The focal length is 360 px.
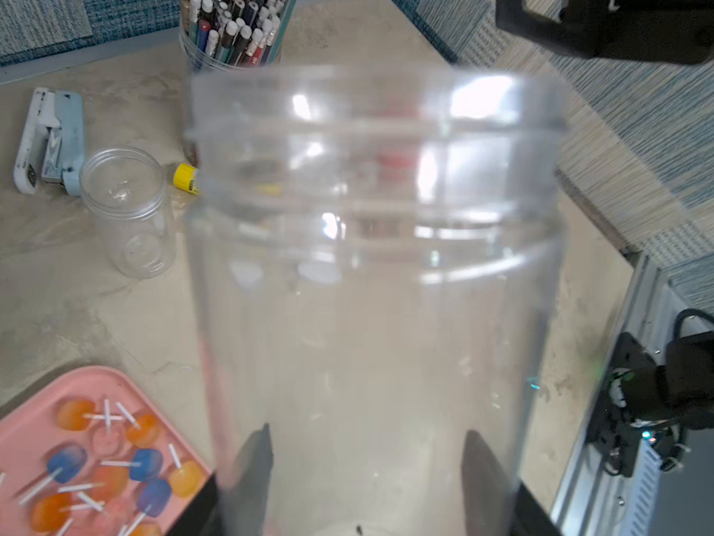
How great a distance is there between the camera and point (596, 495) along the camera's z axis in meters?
0.432

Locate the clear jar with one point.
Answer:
[373,271]

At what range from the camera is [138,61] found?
0.419 meters

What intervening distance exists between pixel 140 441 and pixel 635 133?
2.545 feet

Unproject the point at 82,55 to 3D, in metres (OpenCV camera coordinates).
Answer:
(-0.313, -0.228, 0.407)

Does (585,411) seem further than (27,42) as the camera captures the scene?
Yes

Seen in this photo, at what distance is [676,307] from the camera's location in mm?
632

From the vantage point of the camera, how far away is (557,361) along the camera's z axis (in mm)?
486

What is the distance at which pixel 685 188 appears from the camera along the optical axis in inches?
22.43

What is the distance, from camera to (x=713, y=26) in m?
0.142

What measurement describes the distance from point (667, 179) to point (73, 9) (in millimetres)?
870

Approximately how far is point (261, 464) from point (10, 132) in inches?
17.35

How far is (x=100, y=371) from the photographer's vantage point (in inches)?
11.64

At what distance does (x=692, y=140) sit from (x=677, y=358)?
33.8cm

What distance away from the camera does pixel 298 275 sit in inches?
3.90

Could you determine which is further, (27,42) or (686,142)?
(686,142)

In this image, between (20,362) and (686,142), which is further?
(686,142)

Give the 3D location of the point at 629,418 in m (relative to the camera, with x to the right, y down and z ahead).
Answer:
(0.365, 0.188, 0.474)
